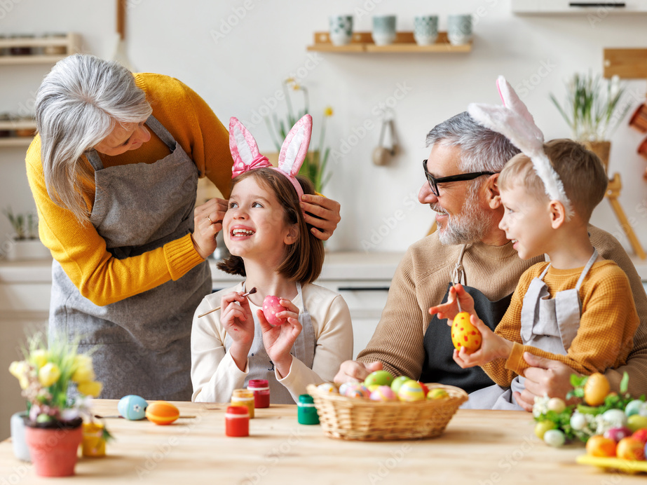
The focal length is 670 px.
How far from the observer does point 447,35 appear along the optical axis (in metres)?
3.20

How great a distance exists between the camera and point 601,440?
980 mm

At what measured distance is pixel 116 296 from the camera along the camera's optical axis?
1683 mm

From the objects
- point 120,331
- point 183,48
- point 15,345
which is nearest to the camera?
point 120,331

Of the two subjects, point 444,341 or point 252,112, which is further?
point 252,112

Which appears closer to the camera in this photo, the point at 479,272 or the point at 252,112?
the point at 479,272

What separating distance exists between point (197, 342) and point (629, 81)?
258 cm

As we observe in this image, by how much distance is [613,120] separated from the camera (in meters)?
3.24

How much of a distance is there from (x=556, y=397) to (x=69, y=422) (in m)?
0.78

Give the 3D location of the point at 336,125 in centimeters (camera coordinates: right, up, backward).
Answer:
(6, 59, -337)

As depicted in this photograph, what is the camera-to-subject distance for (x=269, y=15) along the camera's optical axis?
3.34 metres

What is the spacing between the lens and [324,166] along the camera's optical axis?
10.8 ft

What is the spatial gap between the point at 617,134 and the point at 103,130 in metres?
2.63

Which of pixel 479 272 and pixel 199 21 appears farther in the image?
pixel 199 21

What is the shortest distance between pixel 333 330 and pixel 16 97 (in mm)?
2564

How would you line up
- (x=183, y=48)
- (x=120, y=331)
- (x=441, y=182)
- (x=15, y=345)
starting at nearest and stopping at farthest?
(x=441, y=182)
(x=120, y=331)
(x=15, y=345)
(x=183, y=48)

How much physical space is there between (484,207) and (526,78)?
1946 mm

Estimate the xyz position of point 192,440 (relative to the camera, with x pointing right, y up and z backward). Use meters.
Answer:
(-0.22, -0.33, -1.11)

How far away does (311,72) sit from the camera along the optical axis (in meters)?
3.36

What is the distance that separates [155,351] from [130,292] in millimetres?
294

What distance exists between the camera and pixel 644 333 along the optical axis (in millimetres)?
1415

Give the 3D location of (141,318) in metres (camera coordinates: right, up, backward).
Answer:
(-0.49, -0.20, -1.81)

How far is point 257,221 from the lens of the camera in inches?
62.8
